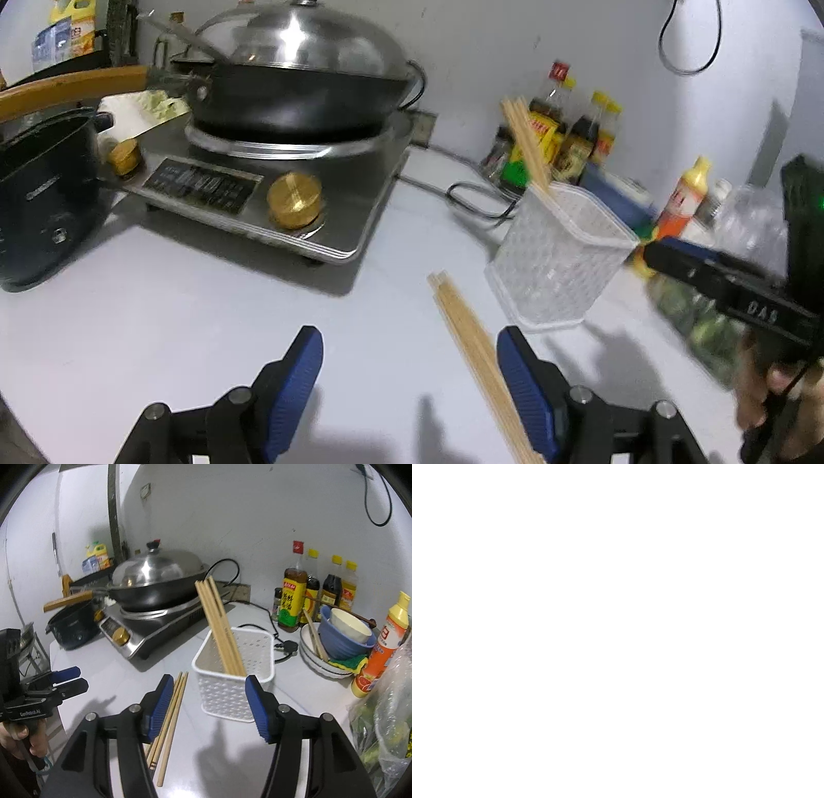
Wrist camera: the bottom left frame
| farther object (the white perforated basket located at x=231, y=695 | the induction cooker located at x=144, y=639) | induction cooker |
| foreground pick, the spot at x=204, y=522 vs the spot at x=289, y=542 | spot at x=289, y=542 |
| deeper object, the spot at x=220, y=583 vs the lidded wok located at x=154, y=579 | spot at x=220, y=583 |
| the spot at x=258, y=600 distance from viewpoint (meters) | 0.58 |
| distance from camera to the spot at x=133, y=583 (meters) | 0.34 |
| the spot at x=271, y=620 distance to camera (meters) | 0.48 |
